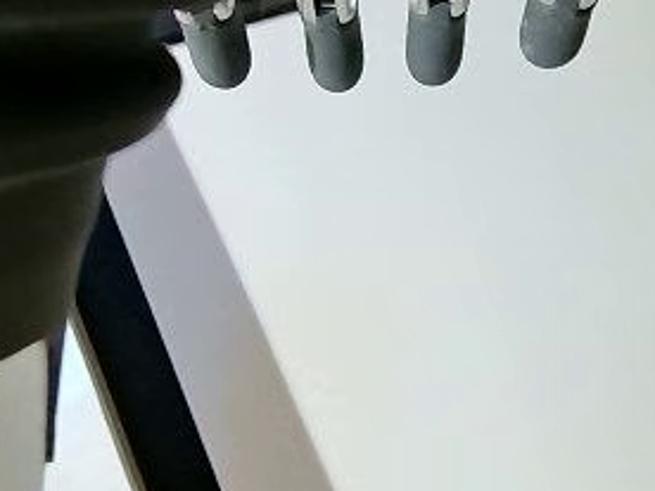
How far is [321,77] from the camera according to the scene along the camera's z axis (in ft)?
0.630

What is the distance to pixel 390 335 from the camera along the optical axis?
1.190ft

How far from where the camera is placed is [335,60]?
0.185 meters

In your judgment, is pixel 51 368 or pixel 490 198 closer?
pixel 51 368

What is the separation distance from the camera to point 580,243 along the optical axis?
0.397m

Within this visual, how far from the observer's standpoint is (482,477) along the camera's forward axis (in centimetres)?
35.6

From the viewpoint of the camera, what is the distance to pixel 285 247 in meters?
0.361

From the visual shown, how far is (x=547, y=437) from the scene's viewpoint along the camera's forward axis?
0.368 m

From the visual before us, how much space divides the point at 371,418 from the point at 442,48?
0.211 metres

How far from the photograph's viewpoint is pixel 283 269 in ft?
1.176

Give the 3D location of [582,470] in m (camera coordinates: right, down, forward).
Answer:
(0.127, 0.113, 0.368)

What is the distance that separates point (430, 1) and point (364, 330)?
21.3 centimetres

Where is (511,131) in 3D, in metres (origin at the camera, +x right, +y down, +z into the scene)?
(0.098, -0.060, 0.404)

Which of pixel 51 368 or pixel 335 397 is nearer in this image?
pixel 51 368

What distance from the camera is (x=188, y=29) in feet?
0.580

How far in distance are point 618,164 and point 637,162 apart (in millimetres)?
12

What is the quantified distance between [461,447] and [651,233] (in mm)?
160

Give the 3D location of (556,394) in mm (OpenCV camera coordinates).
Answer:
(116, 76, 375)

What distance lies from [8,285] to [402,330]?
0.307 m

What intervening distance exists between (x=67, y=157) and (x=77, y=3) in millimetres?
12

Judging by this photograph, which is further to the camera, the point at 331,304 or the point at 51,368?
the point at 331,304
